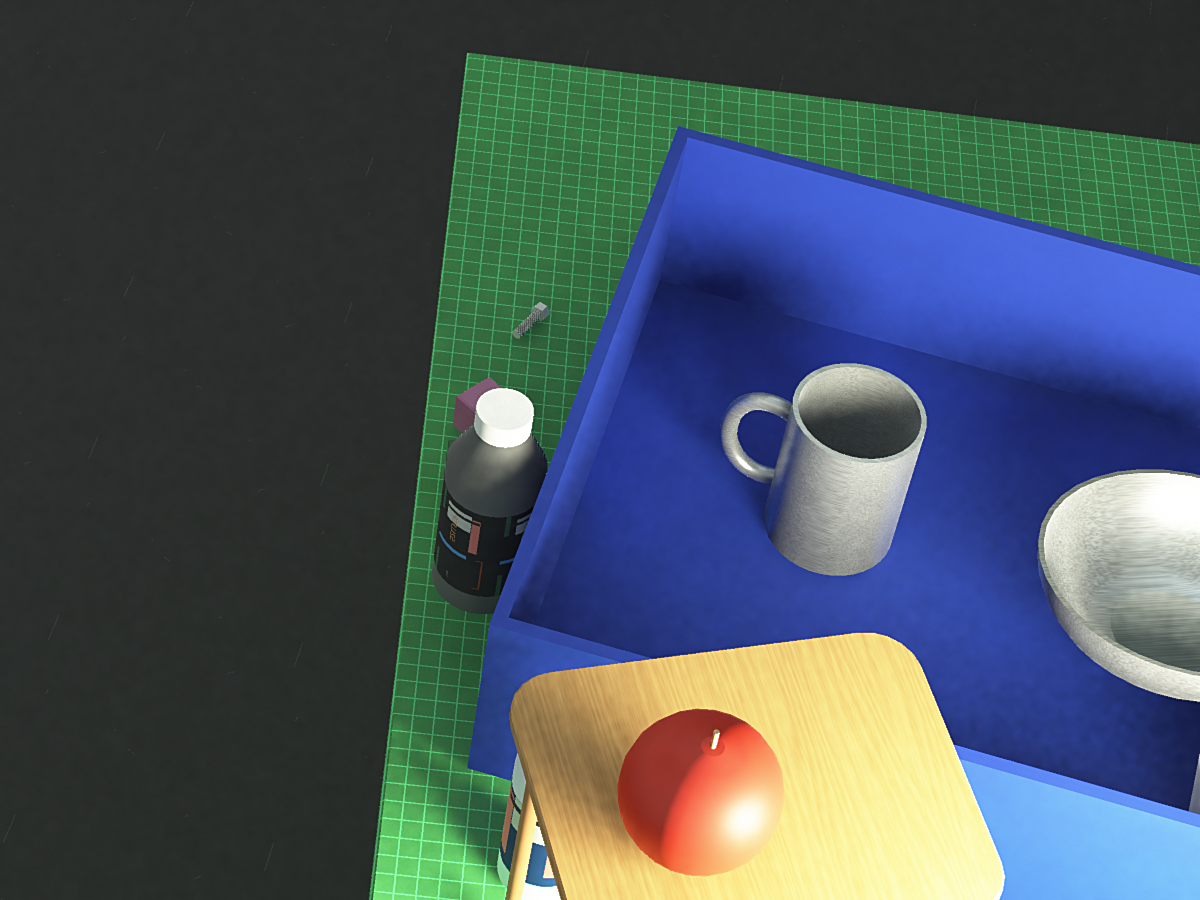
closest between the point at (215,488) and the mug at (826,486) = The mug at (826,486)
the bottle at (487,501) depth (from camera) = 5.0 feet
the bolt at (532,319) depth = 5.7 feet
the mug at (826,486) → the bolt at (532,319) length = 0.8 feet
